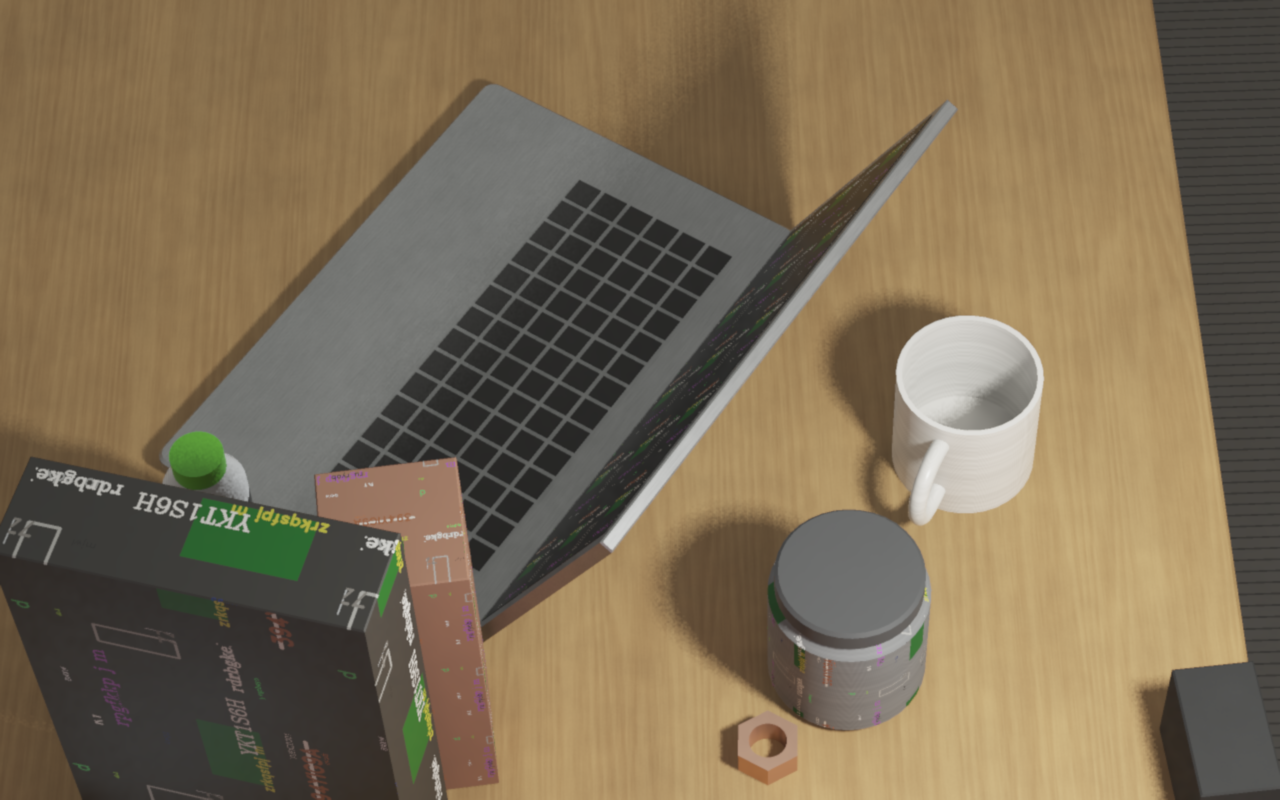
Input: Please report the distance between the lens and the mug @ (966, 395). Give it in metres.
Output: 1.85 metres
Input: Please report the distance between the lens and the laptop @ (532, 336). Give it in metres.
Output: 1.87 metres
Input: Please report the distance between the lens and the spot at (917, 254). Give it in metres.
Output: 1.91 metres
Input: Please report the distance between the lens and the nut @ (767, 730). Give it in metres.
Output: 1.72 metres
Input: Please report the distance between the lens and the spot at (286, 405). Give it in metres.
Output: 1.85 metres
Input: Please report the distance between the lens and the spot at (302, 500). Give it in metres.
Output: 1.81 metres
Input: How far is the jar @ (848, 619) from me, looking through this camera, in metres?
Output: 1.65 metres
